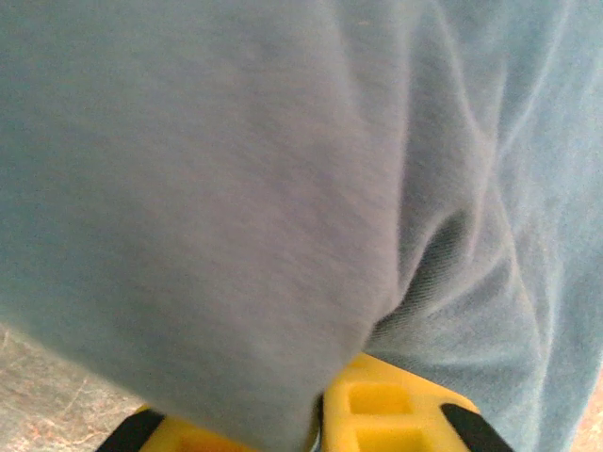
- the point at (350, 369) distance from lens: 7.7 cm
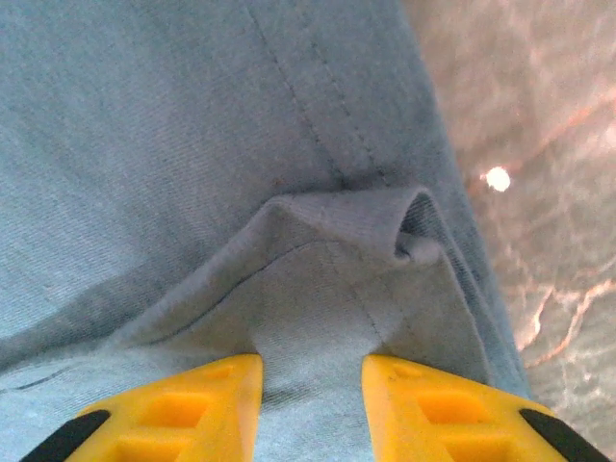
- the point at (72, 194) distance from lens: 7.8 cm
